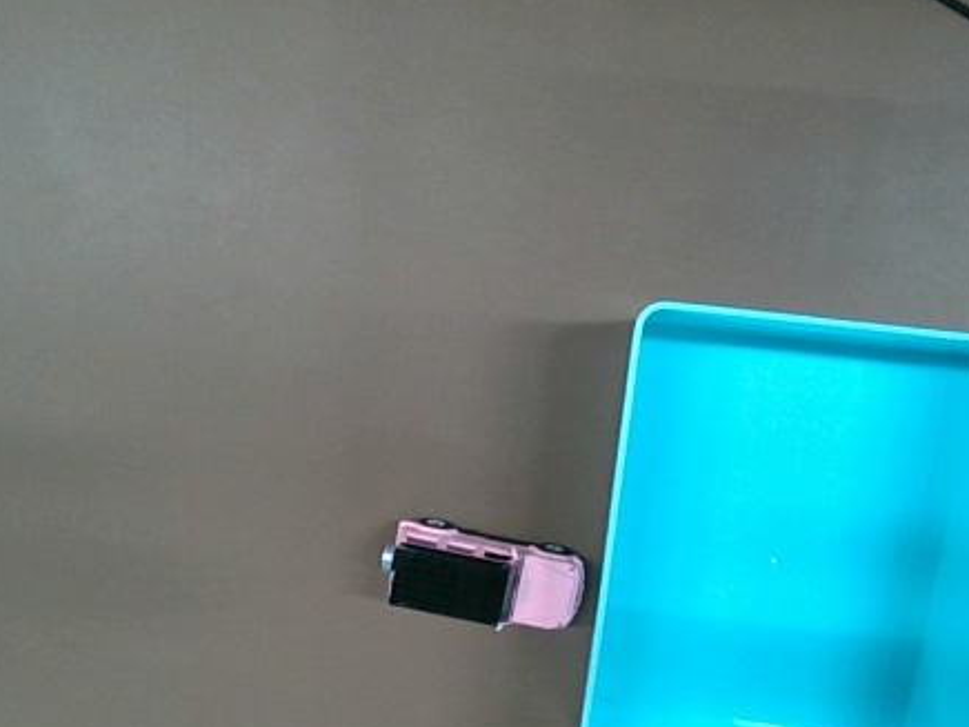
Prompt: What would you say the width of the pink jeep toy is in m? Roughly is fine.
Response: around 0.05 m

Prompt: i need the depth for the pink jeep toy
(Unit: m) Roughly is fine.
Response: around 0.51 m

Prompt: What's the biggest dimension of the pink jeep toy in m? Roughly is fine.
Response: around 0.12 m

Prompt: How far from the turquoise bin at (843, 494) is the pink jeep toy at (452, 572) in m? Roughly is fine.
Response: around 0.25 m

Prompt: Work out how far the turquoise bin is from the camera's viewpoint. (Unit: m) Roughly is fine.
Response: around 0.53 m

